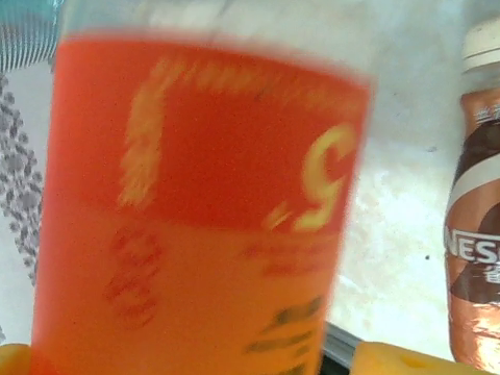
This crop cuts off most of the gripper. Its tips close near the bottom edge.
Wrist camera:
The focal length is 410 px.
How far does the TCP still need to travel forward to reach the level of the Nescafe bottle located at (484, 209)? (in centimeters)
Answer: About 8.7 cm, forward only.
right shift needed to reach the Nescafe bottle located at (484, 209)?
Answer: Yes.
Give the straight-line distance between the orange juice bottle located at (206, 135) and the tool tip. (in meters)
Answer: About 0.058 m straight-line.
